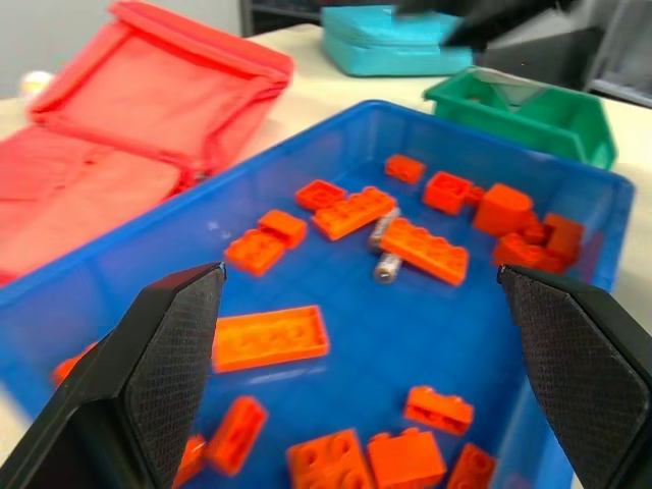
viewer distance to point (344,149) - 36.6 centimetres.
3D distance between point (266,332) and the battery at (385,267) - 9.1 centimetres.
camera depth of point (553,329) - 7.7 centimetres.
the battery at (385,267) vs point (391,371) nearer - Point (391,371).
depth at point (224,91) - 37.8 centimetres.
